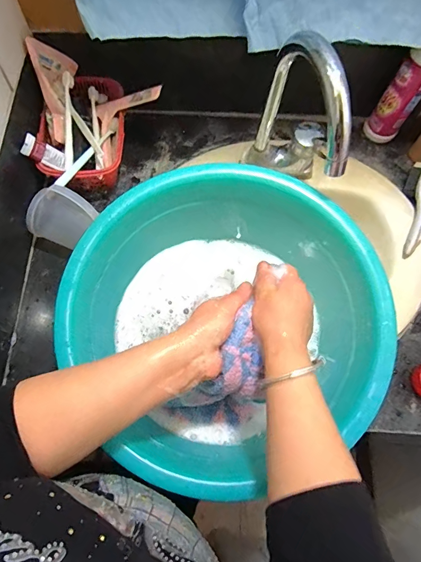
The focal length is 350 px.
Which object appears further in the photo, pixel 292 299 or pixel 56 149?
pixel 56 149

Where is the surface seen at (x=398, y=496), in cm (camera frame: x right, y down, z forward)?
(53.4, 61.9, 101.4)

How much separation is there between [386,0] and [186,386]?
592 mm

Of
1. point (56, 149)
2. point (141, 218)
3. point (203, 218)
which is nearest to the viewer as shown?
point (141, 218)

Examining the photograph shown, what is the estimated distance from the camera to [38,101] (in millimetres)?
600

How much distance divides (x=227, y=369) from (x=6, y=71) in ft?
1.724

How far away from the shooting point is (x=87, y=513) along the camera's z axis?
0.700 feet

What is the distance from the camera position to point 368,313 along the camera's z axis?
432mm

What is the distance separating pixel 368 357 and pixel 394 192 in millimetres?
407

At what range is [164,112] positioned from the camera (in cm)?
73.2

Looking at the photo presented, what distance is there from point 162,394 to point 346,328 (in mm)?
258

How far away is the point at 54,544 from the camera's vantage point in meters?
0.175

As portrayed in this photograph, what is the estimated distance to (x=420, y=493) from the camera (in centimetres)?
93.5

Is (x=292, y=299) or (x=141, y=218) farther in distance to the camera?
(x=141, y=218)

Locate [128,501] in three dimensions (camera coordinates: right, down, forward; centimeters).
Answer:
(-7.3, 19.5, 29.5)

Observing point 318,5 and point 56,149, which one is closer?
point 318,5

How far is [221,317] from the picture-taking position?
36.3cm

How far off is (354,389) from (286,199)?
24.3 cm

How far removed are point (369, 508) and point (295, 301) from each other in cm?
19.6

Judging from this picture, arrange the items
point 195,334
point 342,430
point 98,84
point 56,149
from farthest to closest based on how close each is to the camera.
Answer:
point 98,84 > point 56,149 > point 342,430 > point 195,334

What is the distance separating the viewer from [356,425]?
0.379 metres

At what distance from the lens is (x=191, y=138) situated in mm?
718

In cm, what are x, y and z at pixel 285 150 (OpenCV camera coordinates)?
(12.9, -22.7, 64.8)
